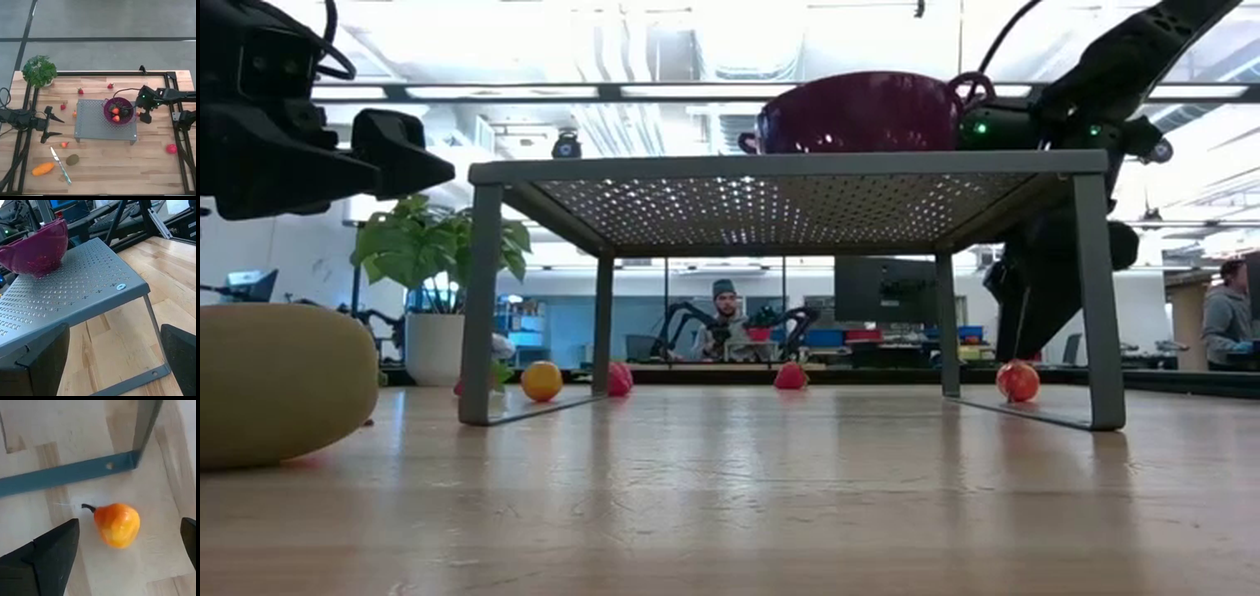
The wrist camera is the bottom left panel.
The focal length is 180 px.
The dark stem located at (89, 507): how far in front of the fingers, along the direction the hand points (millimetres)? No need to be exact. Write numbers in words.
Thirty-five millimetres
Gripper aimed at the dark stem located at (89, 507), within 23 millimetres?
No
